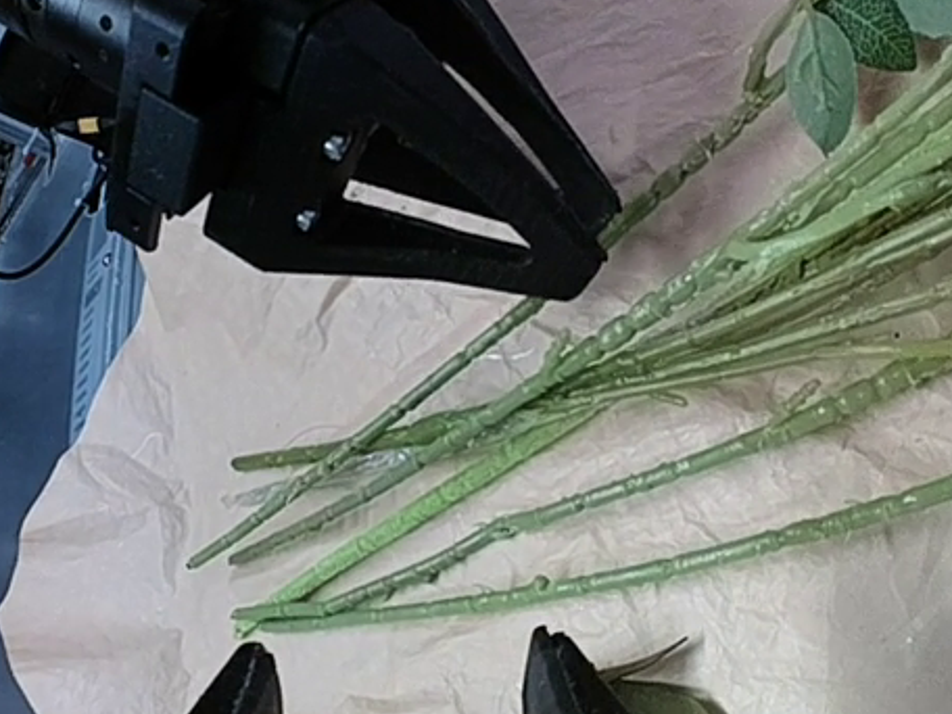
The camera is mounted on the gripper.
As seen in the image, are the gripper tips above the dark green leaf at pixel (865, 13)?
No.
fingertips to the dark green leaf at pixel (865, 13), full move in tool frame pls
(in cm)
10.6 centimeters right, 9.3 centimeters up, 8.1 centimeters forward.
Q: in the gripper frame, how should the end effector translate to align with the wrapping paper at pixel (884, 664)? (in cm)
9.5 centimeters right, 2.2 centimeters down.
